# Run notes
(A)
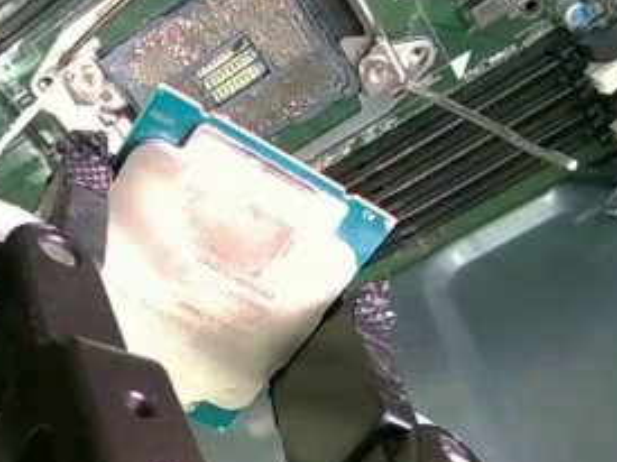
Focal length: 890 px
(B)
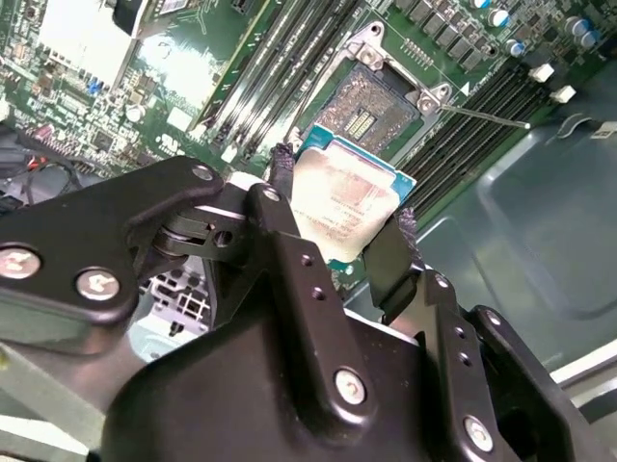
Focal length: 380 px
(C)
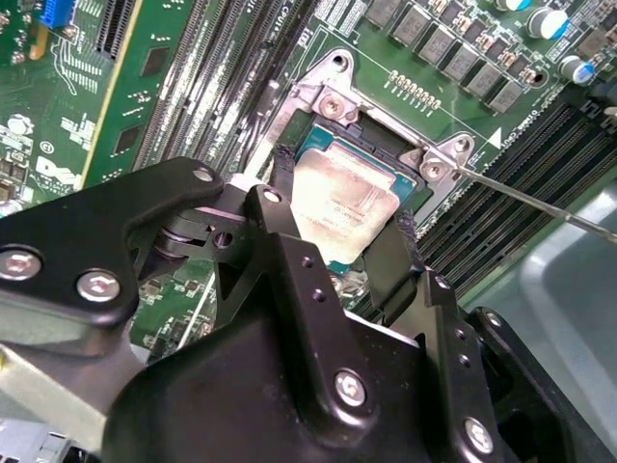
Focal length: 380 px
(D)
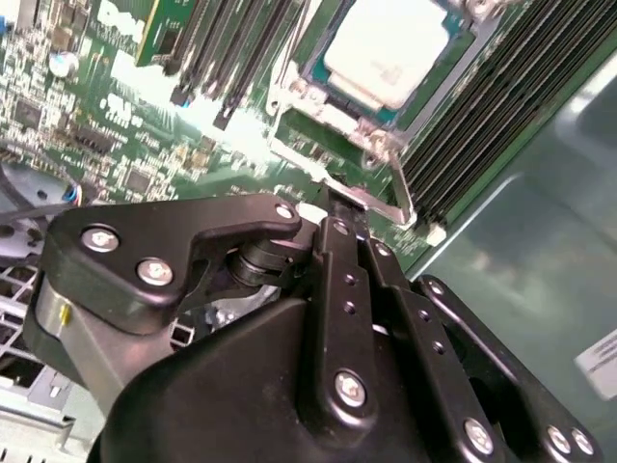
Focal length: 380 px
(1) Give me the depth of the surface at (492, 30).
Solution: approx. 16.5 cm
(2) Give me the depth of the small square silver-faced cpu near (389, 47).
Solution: approx. 16.3 cm
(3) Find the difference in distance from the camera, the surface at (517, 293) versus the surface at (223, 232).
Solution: approx. 7.0 cm
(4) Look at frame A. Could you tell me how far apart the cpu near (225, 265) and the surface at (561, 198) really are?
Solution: approx. 18.2 cm
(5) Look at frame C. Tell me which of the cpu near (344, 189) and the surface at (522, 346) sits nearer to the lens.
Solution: the surface at (522, 346)
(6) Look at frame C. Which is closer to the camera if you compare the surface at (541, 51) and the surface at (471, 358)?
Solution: the surface at (471, 358)
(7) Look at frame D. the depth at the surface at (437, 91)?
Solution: approx. 17.8 cm
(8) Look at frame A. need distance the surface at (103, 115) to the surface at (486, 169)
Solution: approx. 11.9 cm
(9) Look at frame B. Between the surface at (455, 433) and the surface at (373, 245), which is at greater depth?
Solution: the surface at (373, 245)
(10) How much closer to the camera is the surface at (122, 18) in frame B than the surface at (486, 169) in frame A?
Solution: 13.9 cm
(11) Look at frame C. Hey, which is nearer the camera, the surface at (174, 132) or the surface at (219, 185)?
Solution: the surface at (219, 185)
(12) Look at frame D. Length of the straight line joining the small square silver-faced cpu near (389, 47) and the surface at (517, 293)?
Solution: approx. 11.9 cm
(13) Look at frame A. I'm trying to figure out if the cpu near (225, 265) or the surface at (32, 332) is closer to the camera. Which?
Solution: the surface at (32, 332)
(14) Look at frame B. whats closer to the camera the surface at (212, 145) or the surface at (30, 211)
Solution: the surface at (30, 211)
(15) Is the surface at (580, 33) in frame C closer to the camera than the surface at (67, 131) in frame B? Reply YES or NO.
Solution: YES
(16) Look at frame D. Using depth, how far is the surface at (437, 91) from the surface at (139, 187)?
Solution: approx. 15.9 cm
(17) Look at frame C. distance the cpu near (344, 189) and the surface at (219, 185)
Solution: approx. 5.3 cm
